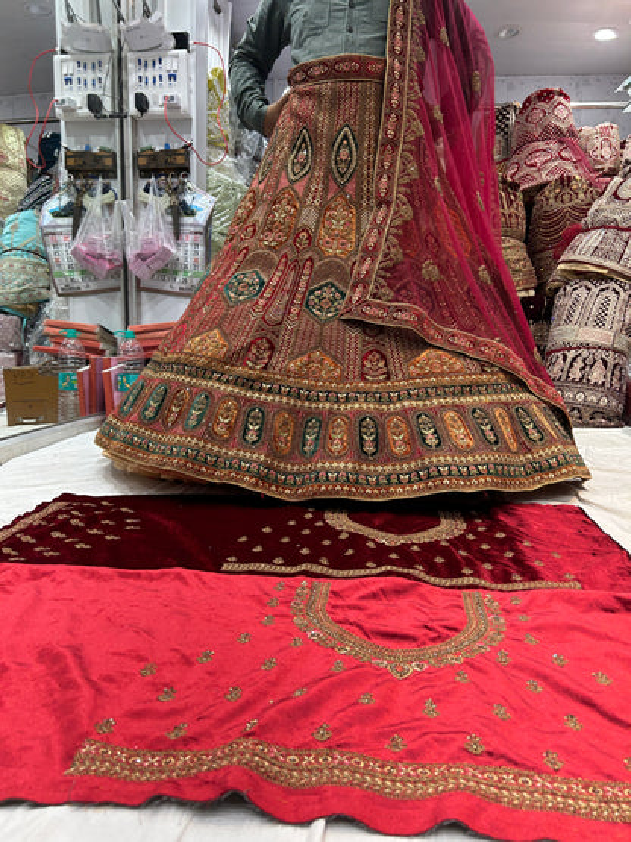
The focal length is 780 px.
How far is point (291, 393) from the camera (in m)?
2.085
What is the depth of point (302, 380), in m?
2.101
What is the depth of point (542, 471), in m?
2.036
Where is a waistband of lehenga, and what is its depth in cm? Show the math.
Pixel: (339, 70)
Edges: (287, 76), (384, 65)
Apparent size = sqrt((384 - 287)^2 + (76 - 65)^2) = 98 px
True size: about 28.9 cm
Depth = focal length * true size / apparent size = 780 * 28.9 / 98 = 230.0 cm
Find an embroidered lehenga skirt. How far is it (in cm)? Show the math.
Pixel: (320, 363)
Edges: (248, 194), (402, 495)
Apparent size = sqrt((402 - 248)^2 + (495 - 194)^2) = 338 px
True size: about 91.2 cm
Depth = focal length * true size / apparent size = 780 * 91.2 / 338 = 210.5 cm
